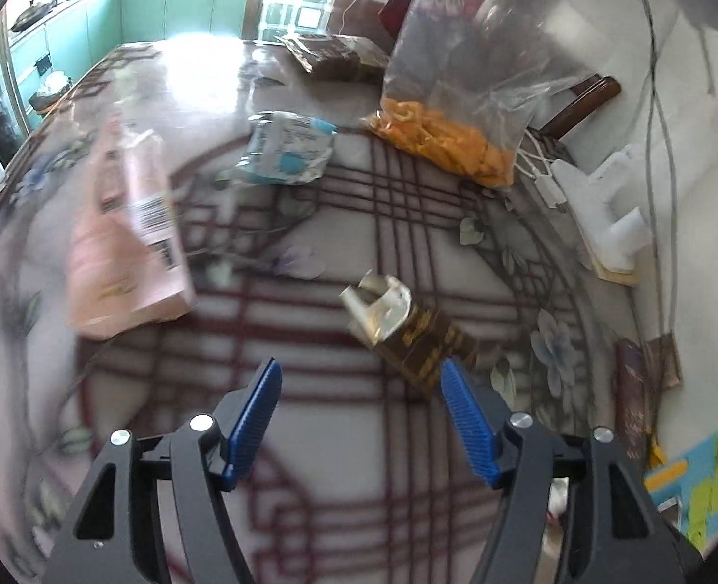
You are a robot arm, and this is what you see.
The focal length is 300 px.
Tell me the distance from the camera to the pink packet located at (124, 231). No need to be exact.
approx. 125 mm
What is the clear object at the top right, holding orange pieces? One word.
Bag
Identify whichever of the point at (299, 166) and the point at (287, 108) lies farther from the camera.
the point at (287, 108)
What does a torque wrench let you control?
How tightly a bolt is turned
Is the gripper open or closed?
The gripper is open.
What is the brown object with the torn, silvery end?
It looks like an opened brown packet with a torn foil end.
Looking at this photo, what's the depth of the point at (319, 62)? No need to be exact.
approx. 272 mm
